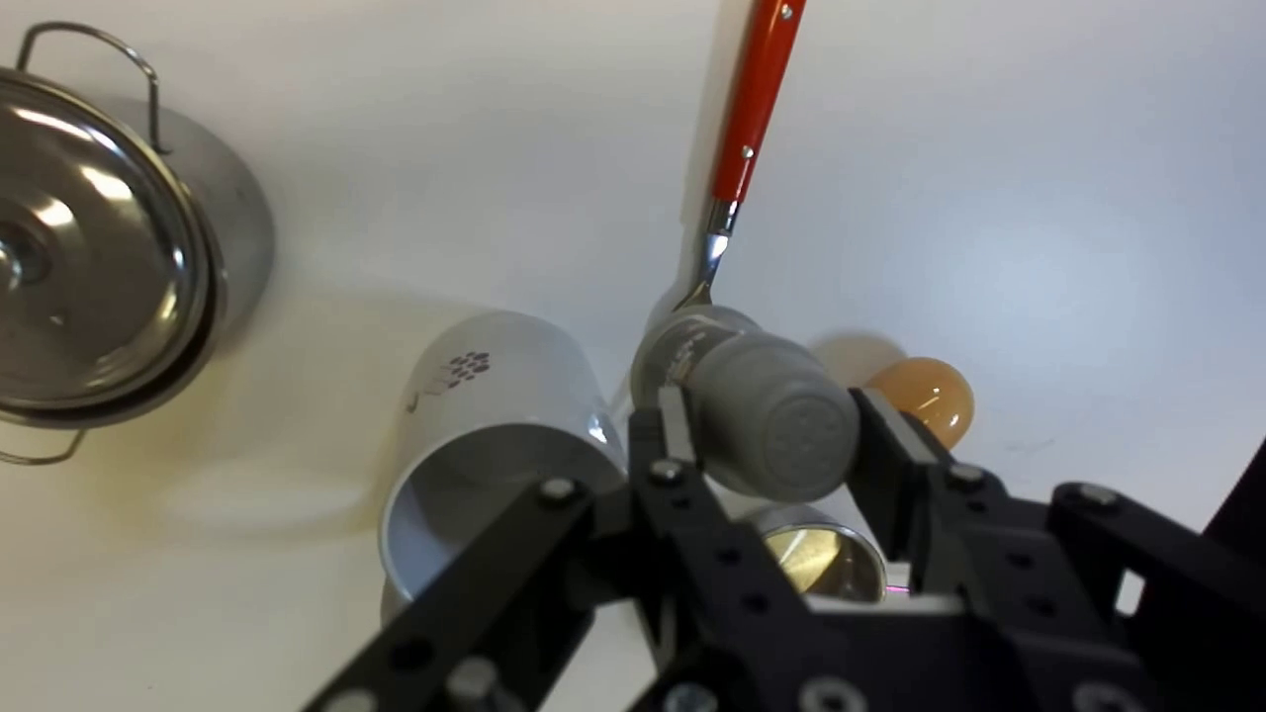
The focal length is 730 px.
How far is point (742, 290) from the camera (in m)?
0.312
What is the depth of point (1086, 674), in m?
0.076
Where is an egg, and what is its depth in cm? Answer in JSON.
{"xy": [921, 384], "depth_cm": 31.3}
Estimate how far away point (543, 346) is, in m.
0.273
